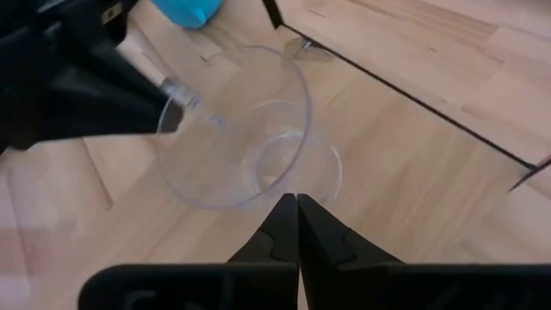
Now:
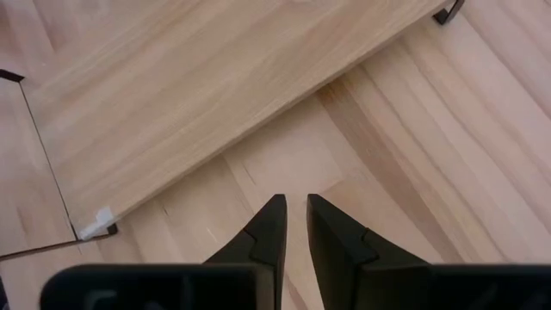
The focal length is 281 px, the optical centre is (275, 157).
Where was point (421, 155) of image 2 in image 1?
out of view
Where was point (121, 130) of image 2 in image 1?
out of view
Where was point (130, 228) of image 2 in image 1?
out of view
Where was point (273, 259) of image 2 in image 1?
on the gripper
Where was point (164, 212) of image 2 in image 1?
out of view
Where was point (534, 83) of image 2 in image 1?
out of view
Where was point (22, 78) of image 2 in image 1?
out of view
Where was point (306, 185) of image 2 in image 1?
out of view
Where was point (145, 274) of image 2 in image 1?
on the gripper
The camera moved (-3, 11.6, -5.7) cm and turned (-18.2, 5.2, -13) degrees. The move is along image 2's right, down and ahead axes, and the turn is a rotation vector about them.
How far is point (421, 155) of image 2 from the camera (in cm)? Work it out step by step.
Same point in image 1: out of view, so can't triangulate
Estimated depth ≈ 24.5 cm
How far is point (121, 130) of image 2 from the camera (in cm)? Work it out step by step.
Same point in image 1: out of view, so can't triangulate
Estimated depth ≈ 27.2 cm
